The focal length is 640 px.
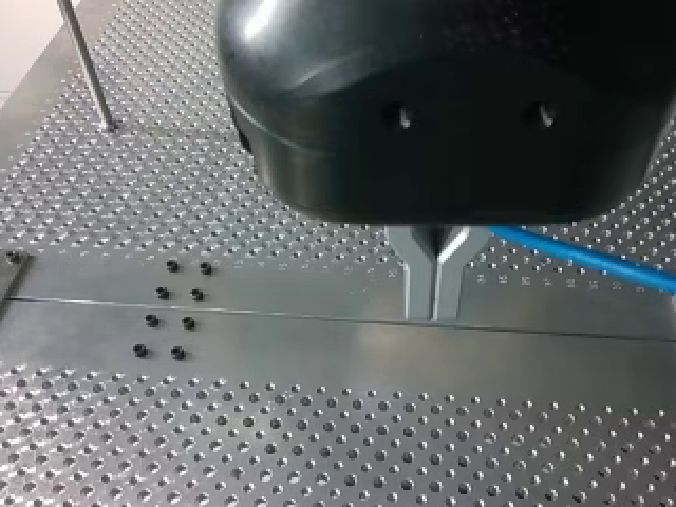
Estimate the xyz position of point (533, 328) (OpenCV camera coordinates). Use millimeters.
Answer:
(165, 63, 530)

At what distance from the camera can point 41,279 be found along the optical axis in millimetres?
585

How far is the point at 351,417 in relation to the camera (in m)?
0.483

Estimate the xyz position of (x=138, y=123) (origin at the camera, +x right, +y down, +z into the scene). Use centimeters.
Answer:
(-21.9, -14.3, 73.3)

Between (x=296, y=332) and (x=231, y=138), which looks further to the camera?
(x=231, y=138)

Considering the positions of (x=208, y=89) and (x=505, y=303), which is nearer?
(x=505, y=303)

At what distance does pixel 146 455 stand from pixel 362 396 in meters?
0.162

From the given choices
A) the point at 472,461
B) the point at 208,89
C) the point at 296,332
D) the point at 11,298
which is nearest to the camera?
the point at 472,461

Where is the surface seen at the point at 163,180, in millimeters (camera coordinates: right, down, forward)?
(-176, -73, 669)

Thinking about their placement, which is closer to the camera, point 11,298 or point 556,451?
point 556,451

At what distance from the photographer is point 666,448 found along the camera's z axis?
1.488ft

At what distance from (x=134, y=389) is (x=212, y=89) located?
1.308 feet

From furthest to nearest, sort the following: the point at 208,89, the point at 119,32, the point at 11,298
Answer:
the point at 119,32 > the point at 208,89 > the point at 11,298

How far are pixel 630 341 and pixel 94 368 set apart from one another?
0.435 meters

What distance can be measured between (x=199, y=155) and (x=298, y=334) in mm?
258

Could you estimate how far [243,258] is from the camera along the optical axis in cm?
59.4

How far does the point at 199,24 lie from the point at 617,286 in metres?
0.627

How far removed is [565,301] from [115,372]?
37.7 cm

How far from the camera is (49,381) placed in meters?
0.515

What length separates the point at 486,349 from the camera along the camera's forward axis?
0.518 meters

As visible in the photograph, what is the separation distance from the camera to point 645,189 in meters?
0.638

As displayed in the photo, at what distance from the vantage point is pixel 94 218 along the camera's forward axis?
63.4cm

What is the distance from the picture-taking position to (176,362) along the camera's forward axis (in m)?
0.522
